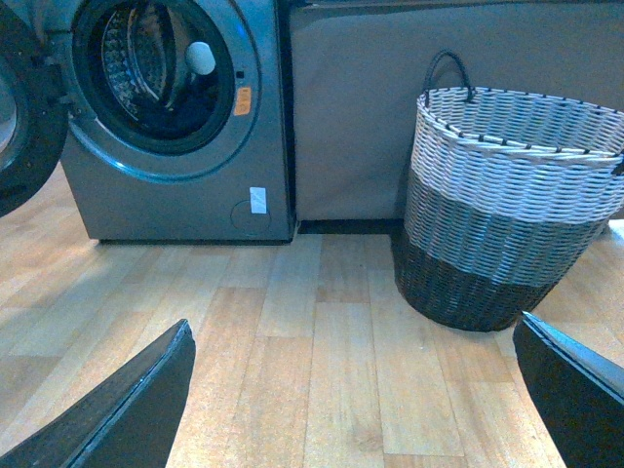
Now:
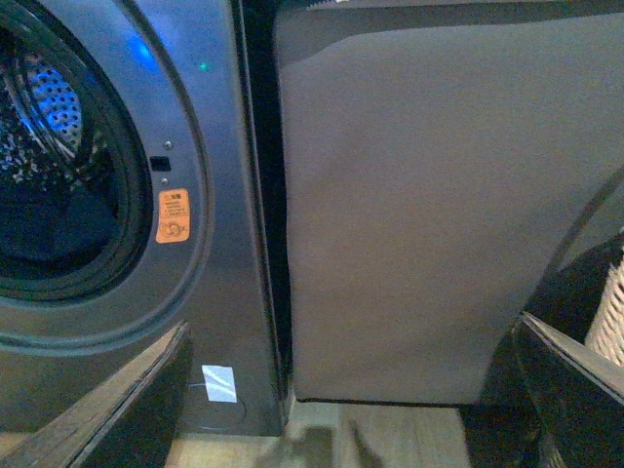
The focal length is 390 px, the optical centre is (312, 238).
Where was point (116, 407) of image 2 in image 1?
on the gripper
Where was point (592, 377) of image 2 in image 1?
on the gripper
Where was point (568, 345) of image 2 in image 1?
on the gripper
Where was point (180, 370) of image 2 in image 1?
on the gripper
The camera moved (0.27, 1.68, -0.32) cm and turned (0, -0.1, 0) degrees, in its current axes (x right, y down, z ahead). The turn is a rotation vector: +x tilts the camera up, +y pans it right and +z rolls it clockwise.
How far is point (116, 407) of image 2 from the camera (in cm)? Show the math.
Match in image 1: it moves with the camera, so can't triangulate
Depth ≈ 6.9 cm
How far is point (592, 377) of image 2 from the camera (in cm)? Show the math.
Match in image 1: it moves with the camera, so can't triangulate
Depth ≈ 7.4 cm
